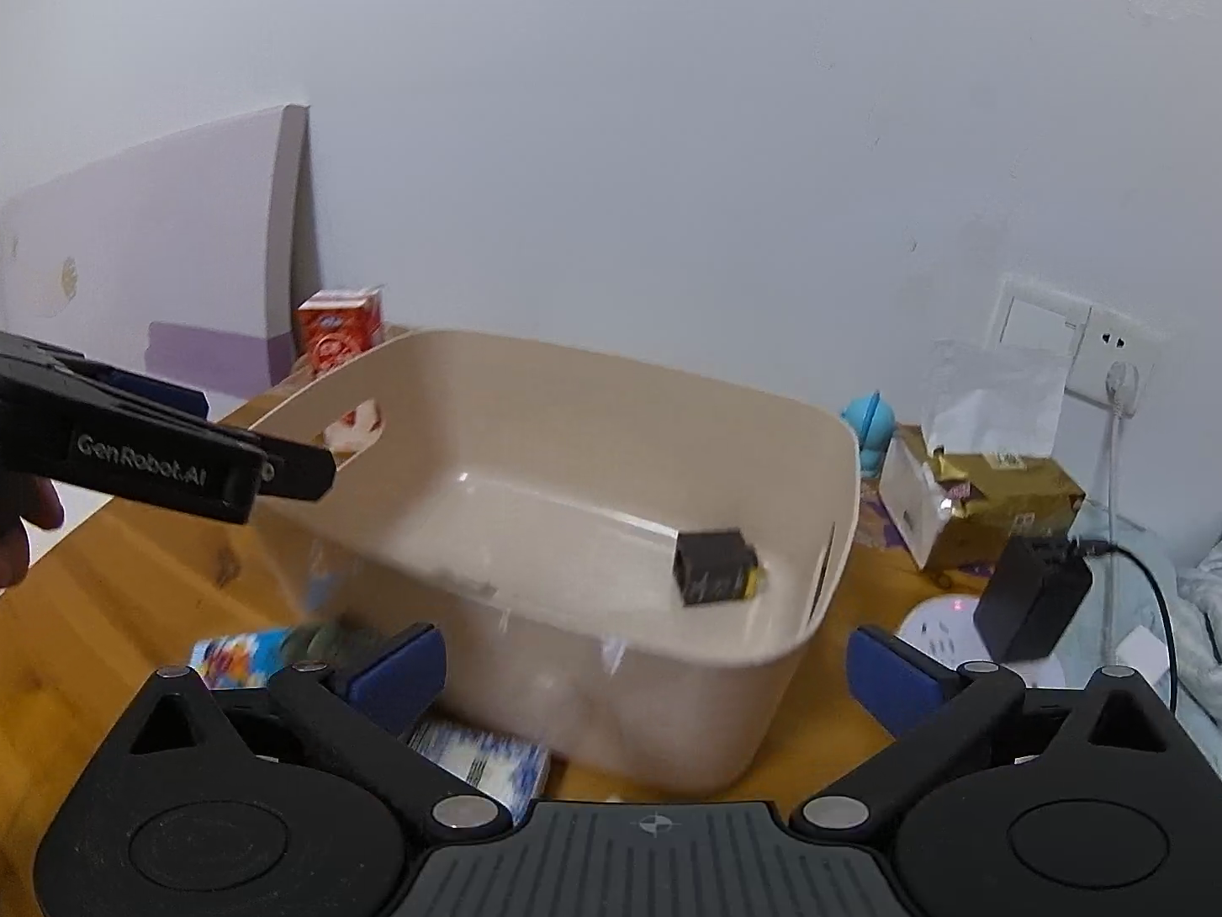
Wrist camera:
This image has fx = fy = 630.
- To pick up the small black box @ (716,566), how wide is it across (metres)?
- Approximately 0.050 m.
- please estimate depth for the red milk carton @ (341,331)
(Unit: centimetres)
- Approximately 40.6 cm.
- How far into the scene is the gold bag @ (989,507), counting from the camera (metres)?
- Approximately 0.368 m.
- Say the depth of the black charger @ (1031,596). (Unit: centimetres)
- Approximately 26.6 cm.
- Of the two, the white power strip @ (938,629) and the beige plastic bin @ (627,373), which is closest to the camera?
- The white power strip.
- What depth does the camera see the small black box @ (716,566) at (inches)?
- Approximately 13.7 in.
